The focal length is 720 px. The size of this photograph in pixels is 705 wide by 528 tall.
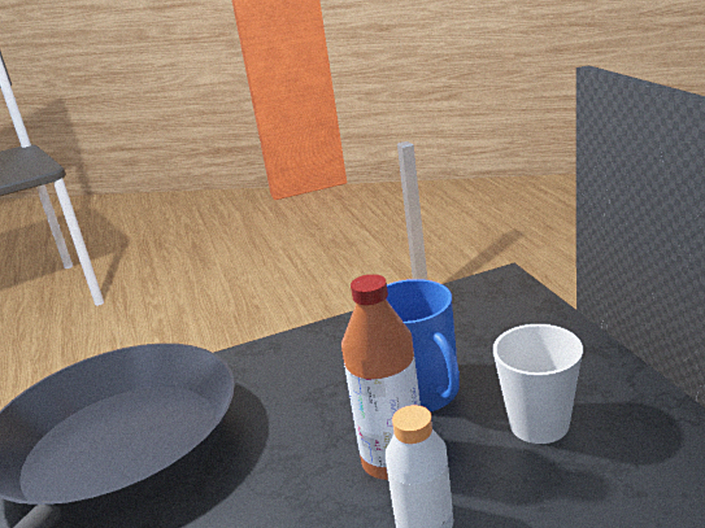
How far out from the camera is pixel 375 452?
0.649 meters

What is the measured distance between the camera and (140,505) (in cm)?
68.5

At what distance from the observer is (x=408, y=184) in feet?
6.427

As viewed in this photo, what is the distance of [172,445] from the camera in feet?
2.455

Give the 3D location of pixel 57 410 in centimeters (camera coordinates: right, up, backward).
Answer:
(-31.1, -15.6, -81.5)

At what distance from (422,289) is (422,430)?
0.236m

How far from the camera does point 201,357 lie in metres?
0.822

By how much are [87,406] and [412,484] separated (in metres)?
0.430

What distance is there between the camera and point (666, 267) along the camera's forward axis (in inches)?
33.31

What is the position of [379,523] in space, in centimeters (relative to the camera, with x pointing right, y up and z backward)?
(2.4, -22.0, -61.7)

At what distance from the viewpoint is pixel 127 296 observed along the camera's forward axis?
2.480 m

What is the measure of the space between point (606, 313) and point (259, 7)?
217.4 cm

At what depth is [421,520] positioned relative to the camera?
0.576 metres

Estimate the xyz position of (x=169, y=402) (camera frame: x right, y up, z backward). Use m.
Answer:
(-0.196, -0.150, -0.814)

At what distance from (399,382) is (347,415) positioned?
0.503 feet

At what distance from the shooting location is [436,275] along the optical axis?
230.6cm

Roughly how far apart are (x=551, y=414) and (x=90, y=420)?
0.485m

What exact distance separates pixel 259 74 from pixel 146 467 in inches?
92.39
